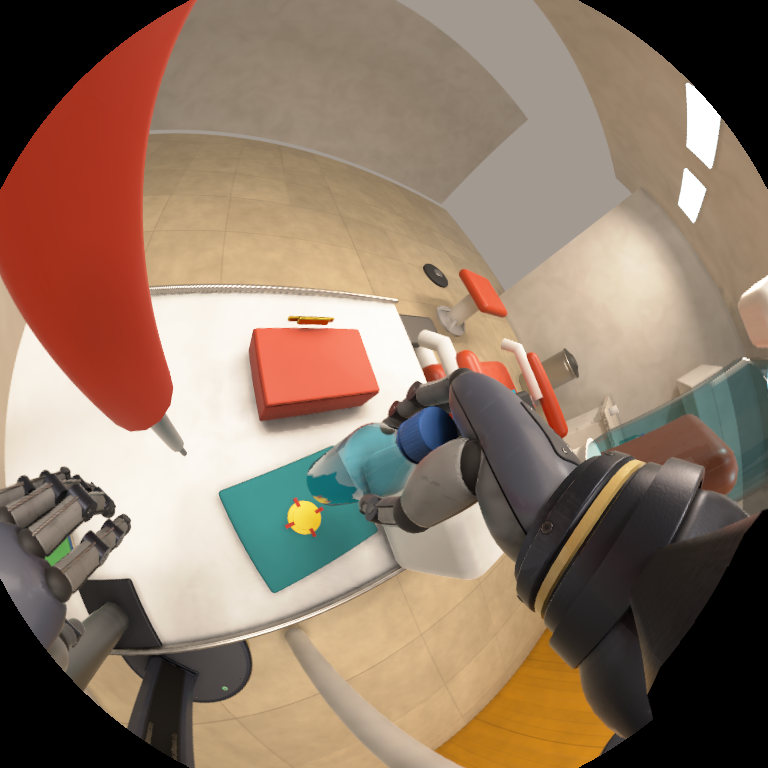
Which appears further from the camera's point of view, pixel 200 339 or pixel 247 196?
pixel 247 196

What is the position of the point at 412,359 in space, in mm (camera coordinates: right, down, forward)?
(75, -64, 676)

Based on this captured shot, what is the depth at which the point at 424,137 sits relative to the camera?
10.589ft

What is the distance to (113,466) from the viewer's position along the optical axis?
221 mm

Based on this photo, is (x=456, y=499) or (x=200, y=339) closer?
(x=456, y=499)

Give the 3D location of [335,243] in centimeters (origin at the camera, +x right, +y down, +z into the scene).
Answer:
(-42.7, -123.7, 202.8)

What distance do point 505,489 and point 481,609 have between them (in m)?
2.065

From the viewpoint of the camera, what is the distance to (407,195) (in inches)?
154.77

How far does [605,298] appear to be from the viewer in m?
2.322

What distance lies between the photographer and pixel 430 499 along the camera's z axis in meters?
0.097

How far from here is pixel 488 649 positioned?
1094 mm

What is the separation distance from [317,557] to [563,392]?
3.663 m

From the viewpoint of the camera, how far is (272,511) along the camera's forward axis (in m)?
0.337

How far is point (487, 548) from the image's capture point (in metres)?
0.290

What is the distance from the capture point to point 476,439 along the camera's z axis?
0.329 ft

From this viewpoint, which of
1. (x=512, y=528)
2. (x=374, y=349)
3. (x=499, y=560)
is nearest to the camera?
(x=512, y=528)

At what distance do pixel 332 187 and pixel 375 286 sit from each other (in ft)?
5.987

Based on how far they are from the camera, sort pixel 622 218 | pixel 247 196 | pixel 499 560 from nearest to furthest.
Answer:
pixel 499 560 → pixel 247 196 → pixel 622 218

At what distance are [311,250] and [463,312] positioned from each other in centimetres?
142.8

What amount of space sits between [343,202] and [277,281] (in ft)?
5.770

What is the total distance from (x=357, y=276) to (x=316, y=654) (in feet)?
7.686

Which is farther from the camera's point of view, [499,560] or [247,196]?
[247,196]

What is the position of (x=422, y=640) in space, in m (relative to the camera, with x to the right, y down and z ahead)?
(0.224, 1.494, 0.970)
